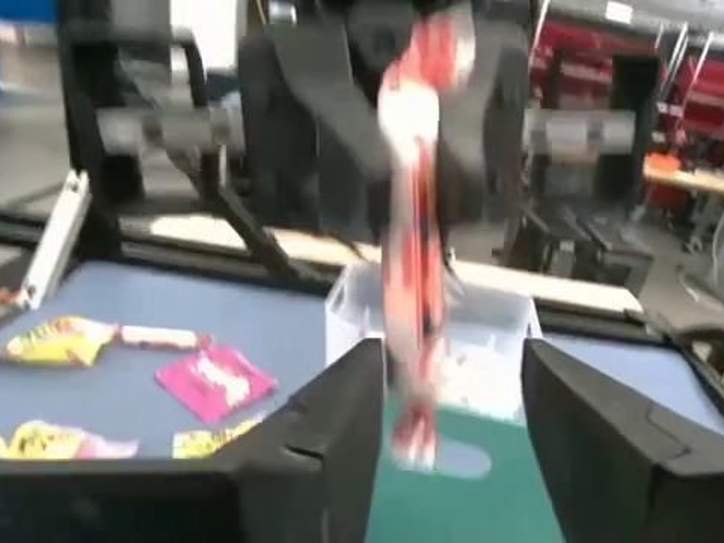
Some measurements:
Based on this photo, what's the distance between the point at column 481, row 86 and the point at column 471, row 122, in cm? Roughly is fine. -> 2
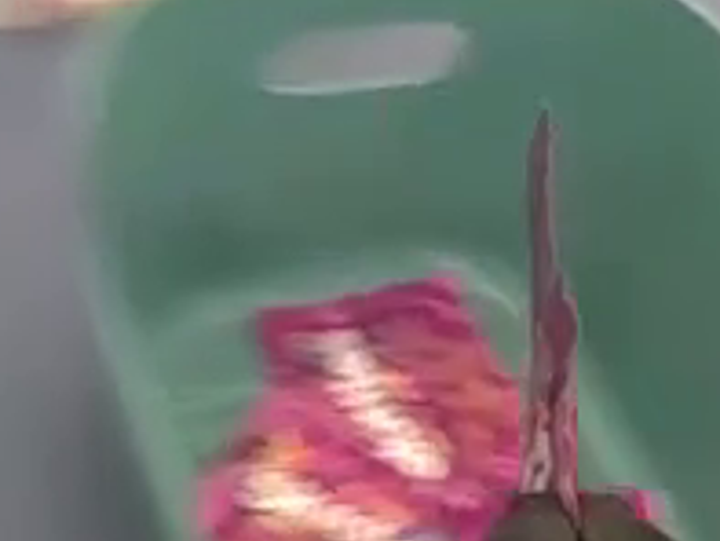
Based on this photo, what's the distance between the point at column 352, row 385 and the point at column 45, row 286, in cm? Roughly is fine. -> 9
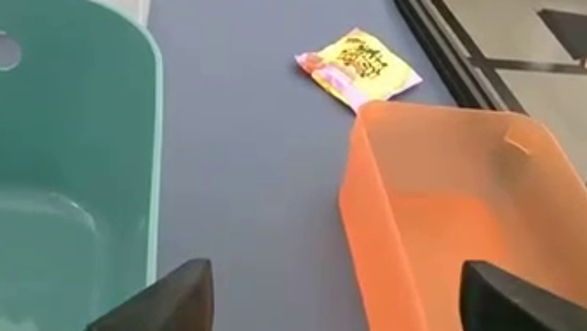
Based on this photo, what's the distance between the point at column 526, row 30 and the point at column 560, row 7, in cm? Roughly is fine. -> 38
